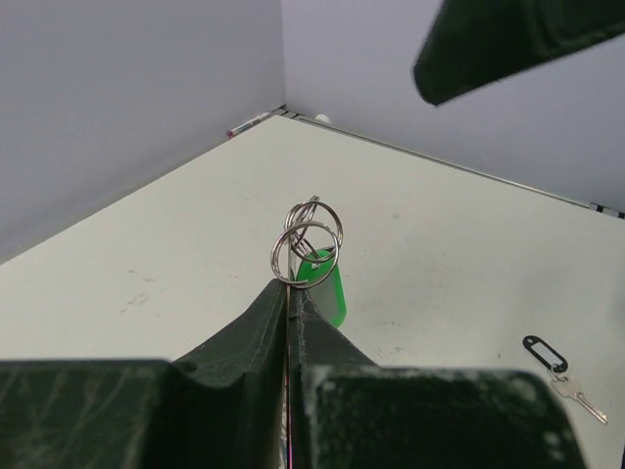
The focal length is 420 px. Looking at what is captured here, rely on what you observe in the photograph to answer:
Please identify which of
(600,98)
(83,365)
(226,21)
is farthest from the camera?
(226,21)

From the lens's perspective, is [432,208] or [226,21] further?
[226,21]

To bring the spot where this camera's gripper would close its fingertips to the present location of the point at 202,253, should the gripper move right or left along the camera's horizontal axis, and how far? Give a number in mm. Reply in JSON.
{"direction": "left", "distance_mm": 141}

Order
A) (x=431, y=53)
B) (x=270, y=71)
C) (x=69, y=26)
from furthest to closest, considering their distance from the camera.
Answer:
(x=270, y=71), (x=69, y=26), (x=431, y=53)

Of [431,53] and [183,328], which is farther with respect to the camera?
[183,328]

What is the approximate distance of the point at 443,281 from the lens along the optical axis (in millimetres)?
525

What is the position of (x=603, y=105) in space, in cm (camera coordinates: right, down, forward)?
(42.4, -18.9, 62.1)

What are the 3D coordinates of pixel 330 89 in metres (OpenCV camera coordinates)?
(0.038, -0.305, 0.895)

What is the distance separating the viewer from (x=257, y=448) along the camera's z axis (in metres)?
0.07

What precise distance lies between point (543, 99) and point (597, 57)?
86 millimetres

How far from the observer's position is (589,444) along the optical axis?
0.37 metres

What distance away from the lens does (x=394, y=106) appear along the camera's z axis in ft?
2.71

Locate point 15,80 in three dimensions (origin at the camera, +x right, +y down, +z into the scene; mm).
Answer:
(-382, -198, 532)

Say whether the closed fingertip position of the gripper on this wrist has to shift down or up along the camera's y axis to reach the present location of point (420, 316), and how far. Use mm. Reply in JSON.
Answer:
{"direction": "down", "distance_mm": 75}

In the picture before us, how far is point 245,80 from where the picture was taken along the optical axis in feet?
2.83

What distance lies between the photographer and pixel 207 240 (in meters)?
0.59

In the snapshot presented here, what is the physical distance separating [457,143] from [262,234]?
420 mm

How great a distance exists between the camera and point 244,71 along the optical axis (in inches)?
33.65

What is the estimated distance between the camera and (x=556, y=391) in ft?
1.34

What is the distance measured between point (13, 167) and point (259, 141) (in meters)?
0.41

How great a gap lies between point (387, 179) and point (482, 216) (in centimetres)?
16.5

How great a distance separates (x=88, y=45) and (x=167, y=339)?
1.420 ft

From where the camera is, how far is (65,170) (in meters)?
0.63

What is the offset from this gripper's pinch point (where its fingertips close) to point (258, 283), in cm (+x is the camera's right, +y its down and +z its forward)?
(-5.9, 4.3, 37.6)

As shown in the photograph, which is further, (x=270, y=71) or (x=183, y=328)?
(x=270, y=71)

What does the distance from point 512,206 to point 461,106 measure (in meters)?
0.21

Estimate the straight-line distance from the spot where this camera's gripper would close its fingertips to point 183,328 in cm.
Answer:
36.1
